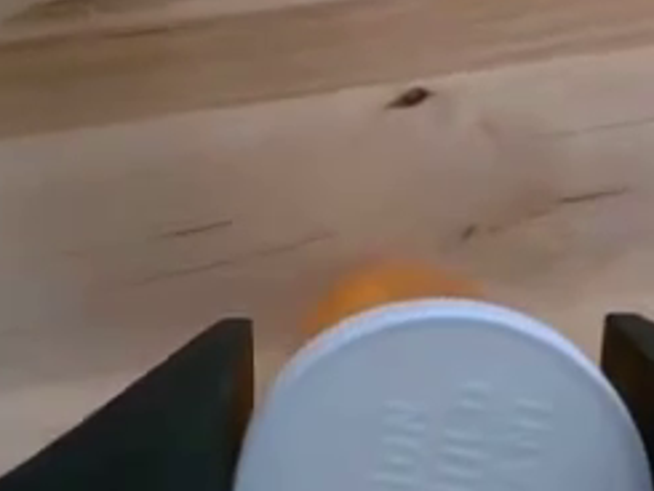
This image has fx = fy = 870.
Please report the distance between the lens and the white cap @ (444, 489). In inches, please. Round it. ~3 inches
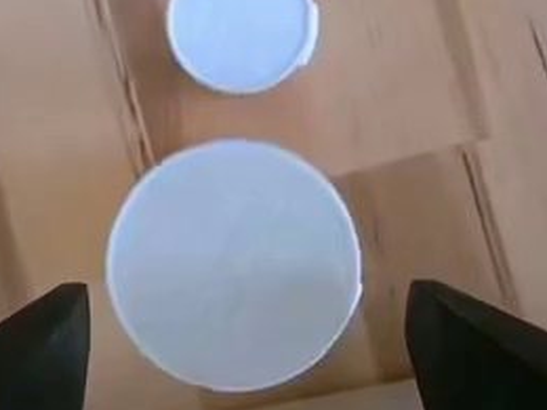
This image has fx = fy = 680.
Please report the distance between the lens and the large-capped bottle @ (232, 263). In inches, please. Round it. ~5 inches
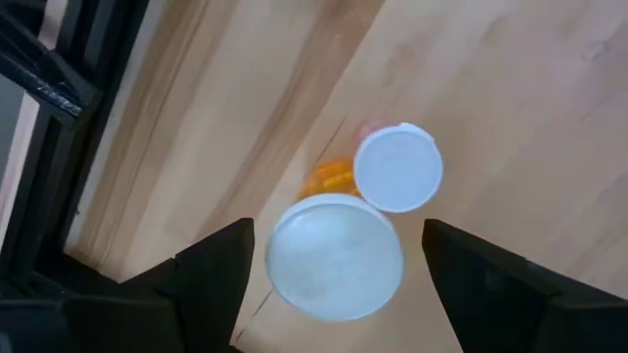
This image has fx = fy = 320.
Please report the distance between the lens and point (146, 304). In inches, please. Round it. ~2 inches
